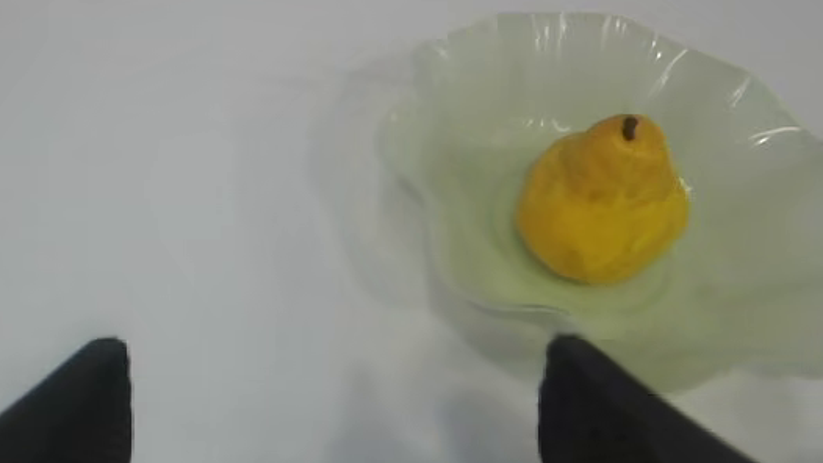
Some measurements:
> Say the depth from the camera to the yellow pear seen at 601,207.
32.5 centimeters, roughly.
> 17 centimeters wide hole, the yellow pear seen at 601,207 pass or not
yes
